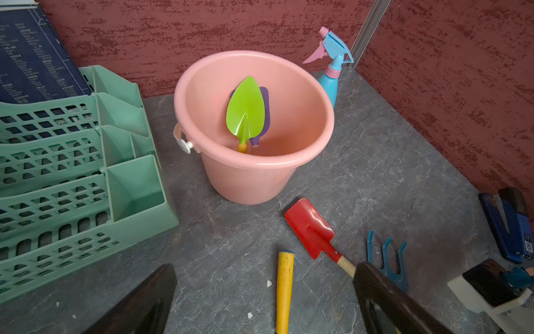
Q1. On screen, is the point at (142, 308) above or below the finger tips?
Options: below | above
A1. below

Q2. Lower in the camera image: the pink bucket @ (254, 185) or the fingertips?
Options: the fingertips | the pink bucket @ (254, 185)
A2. the fingertips

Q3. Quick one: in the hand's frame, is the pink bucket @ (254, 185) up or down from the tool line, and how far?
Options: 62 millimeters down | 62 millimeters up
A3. 62 millimeters down

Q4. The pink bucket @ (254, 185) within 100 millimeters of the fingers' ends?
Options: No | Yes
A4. No

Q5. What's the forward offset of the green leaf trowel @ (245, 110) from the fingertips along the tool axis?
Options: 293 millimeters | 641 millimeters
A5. 293 millimeters

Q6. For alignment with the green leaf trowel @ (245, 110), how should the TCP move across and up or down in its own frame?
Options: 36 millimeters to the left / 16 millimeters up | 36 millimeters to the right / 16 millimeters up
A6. 36 millimeters to the left / 16 millimeters up

